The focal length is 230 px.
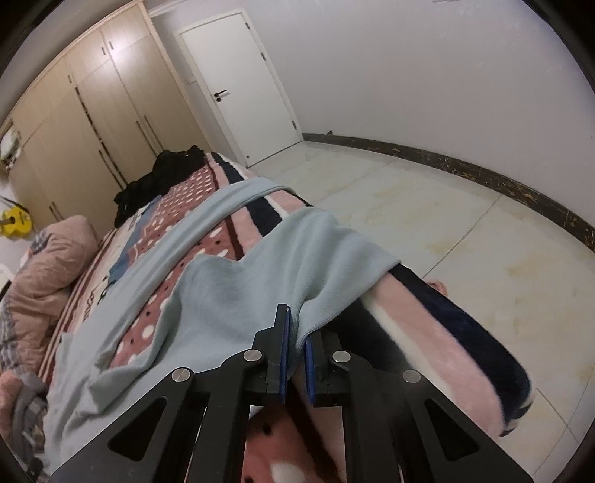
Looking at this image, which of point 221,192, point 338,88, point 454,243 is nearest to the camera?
point 221,192

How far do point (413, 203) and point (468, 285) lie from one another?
54.8cm

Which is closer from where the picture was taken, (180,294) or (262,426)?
(262,426)

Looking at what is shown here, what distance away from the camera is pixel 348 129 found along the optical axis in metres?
1.797

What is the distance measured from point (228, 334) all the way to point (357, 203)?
3.803ft

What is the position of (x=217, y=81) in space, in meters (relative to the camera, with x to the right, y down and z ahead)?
(-0.826, -1.891, 1.916)

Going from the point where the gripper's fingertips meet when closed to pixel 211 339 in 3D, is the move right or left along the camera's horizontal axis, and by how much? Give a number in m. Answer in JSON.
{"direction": "left", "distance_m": 0.056}

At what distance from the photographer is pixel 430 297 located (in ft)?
0.474

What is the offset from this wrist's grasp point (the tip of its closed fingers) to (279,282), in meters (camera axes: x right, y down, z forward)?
(-0.009, -0.018, 0.018)

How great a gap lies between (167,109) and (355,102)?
1.571 metres

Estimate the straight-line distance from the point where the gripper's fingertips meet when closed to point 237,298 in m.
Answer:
0.047

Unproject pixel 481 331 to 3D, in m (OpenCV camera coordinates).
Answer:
(0.129, 0.054, 0.110)

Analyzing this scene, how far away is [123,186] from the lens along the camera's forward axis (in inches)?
62.07

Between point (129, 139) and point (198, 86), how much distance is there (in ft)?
3.311

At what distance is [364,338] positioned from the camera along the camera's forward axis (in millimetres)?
125

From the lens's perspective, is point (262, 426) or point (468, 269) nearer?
point (262, 426)

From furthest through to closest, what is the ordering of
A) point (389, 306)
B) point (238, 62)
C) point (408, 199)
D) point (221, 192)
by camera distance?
point (238, 62), point (408, 199), point (221, 192), point (389, 306)

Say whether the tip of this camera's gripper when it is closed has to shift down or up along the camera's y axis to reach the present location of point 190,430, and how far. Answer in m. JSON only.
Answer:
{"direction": "down", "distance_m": 0.018}

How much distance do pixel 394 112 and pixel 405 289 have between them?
1.558 meters

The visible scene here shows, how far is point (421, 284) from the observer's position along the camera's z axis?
156 millimetres

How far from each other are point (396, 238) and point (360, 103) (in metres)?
1.216

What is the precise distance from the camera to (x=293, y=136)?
262.0 cm

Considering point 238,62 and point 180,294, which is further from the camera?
point 238,62

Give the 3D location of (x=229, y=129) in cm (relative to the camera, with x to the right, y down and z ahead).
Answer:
(-71.7, -140.1, 226.6)

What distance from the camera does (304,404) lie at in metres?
0.104

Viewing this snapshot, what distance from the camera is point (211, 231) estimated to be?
1.086 feet

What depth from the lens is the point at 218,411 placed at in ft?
0.165
